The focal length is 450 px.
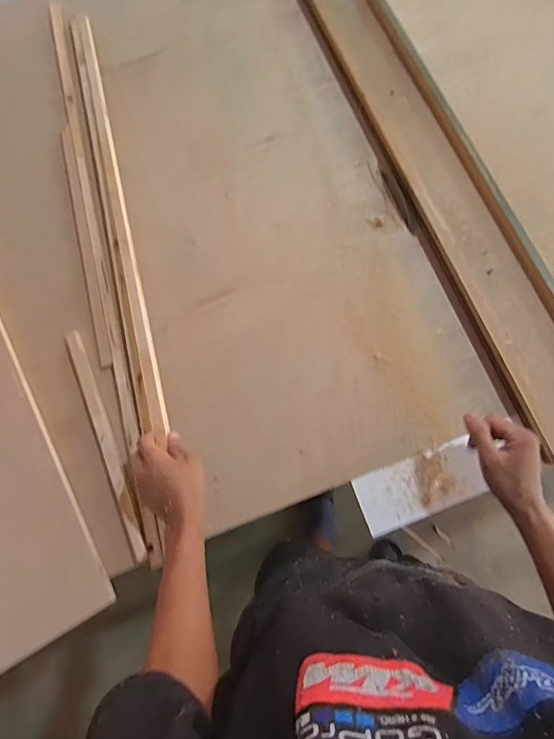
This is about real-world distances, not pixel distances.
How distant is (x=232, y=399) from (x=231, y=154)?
0.463 meters

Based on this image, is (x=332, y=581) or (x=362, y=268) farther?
(x=362, y=268)

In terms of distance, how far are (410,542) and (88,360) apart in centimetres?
109.4

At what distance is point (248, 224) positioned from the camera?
0.792m

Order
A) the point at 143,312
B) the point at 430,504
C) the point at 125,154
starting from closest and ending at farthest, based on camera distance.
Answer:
the point at 430,504 → the point at 143,312 → the point at 125,154

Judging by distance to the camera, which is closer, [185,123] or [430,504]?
[430,504]

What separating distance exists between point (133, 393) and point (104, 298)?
0.177m

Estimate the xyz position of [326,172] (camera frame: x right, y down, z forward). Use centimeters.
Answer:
(9.2, -36.5, 79.5)

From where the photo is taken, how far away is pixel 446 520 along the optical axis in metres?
1.384

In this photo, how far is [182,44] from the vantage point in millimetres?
892

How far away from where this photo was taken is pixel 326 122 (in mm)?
816

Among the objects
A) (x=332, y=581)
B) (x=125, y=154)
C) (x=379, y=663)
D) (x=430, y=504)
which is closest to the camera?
(x=379, y=663)

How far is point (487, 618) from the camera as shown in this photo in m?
0.339

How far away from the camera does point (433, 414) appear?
27.05 inches

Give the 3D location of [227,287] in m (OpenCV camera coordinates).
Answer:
(-0.083, -0.142, 0.760)

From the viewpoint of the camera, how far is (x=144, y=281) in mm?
749

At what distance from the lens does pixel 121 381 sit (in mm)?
726

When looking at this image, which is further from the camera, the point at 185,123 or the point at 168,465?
the point at 185,123

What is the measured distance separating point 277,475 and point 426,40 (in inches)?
37.10

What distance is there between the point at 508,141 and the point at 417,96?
0.195 metres

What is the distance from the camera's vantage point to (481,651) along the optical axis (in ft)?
1.036

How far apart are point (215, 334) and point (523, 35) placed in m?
0.842

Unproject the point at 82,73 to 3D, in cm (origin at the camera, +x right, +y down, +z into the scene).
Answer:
(-38.4, -58.8, 86.8)
